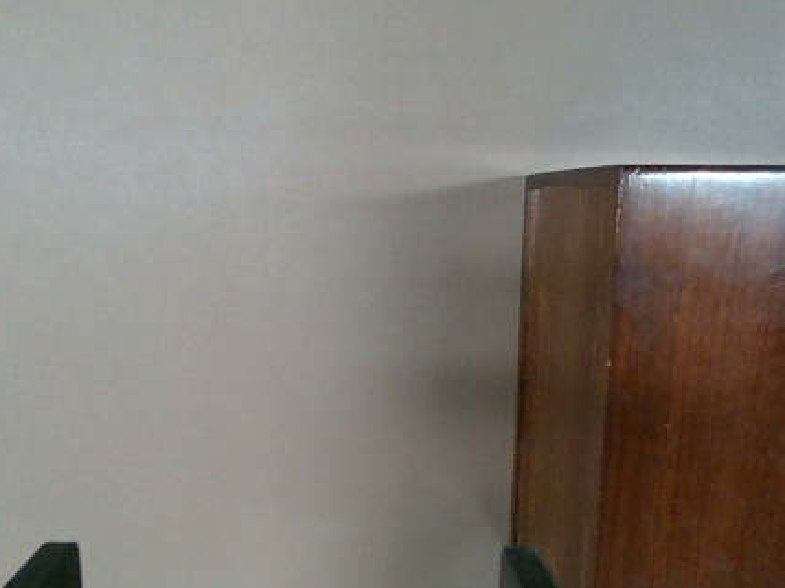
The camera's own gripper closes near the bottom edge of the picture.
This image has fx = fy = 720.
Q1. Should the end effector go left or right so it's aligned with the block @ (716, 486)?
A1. Going by the photo, right.

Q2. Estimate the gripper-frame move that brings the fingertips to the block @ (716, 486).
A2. Go 24.0 centimetres right, 6.4 centimetres down and 25.9 centimetres forward.

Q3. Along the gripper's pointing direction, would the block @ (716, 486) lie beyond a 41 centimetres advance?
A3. nope

